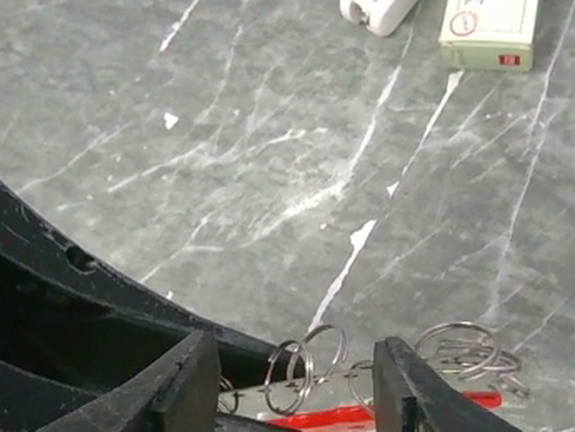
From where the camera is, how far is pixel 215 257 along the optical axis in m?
0.444

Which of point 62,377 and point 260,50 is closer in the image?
point 62,377

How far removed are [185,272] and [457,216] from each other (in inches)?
7.24

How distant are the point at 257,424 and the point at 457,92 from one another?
0.305 metres

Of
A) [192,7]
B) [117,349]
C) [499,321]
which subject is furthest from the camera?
[192,7]

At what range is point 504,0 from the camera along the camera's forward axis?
0.402 m

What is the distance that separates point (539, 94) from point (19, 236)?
0.340m

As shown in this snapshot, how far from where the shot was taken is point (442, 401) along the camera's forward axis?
96 mm

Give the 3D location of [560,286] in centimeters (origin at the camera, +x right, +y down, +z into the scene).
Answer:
(15.6, 4.0, 36.4)

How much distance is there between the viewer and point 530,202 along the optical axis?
38.7 cm

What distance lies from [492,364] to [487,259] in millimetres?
63

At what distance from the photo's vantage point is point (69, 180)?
51.0cm

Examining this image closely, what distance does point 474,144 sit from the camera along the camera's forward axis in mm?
413

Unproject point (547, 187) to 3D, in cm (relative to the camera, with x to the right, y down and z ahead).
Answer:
(15.6, -1.7, 38.7)

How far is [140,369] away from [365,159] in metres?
0.266

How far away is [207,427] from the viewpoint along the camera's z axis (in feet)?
0.416

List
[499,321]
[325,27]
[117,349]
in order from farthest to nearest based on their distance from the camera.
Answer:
[325,27]
[499,321]
[117,349]

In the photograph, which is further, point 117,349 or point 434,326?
point 434,326

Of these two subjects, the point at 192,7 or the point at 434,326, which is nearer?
the point at 434,326

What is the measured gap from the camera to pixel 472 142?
1.359ft

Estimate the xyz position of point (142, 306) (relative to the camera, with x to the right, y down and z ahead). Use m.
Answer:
(-0.042, 0.026, 0.190)

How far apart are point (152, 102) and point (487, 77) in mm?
247

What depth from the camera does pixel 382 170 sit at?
1.401ft
